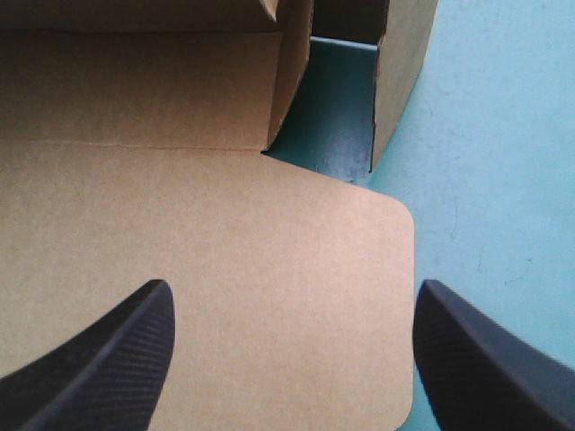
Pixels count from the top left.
Question: Less than 17 centimeters between the lens and pixel <453, 358>? Answer yes or no.
Answer: Yes

Question: What's the range from the camera to pixel <480, 308>? Report lengths in centimetres. Number only.
Answer: 24.7

Question: Find the depth of pixel <104, 79>. Report lengths in centimetres. Number only.
Answer: 32.8

Question: How far into the scene is pixel <198, 406>, counting from the camera? Report lengths in centimetres. Number only.
Answer: 24.2

